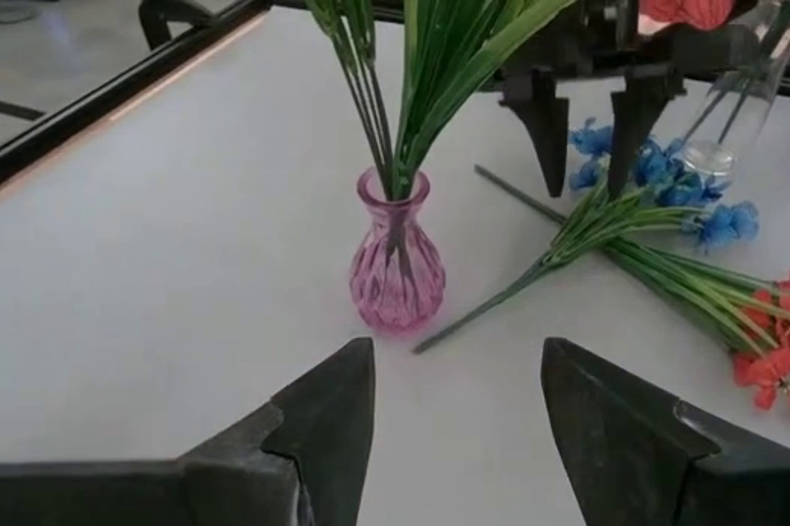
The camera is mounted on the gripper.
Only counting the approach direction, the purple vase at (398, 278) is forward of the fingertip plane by 17.2 centimetres.
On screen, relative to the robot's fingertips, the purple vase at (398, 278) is higher.
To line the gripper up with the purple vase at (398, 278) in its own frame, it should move 2.0 centimetres to the left and 4.2 centimetres down.
